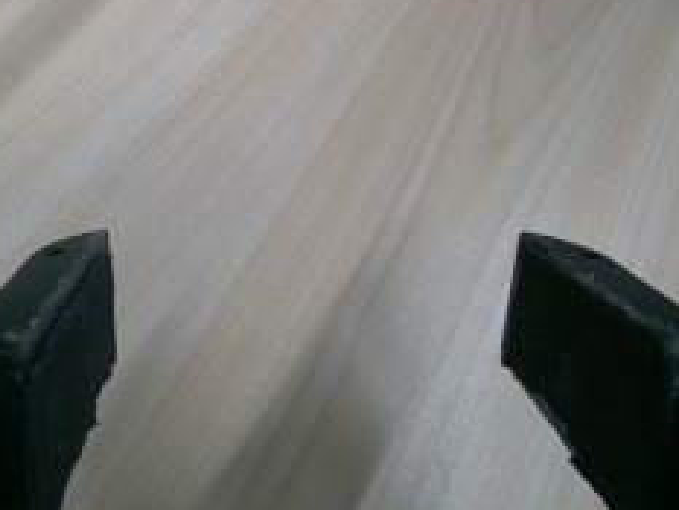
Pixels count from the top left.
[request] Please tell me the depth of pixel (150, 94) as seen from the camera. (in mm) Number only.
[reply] 143
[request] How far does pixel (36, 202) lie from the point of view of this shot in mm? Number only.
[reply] 125
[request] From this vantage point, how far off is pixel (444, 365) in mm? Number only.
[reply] 140
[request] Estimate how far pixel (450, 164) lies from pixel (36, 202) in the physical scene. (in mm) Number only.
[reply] 98
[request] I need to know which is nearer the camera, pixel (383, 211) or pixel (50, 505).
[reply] pixel (50, 505)
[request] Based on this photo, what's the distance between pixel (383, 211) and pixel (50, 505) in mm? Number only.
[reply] 100
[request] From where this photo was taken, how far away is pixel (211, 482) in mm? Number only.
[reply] 117
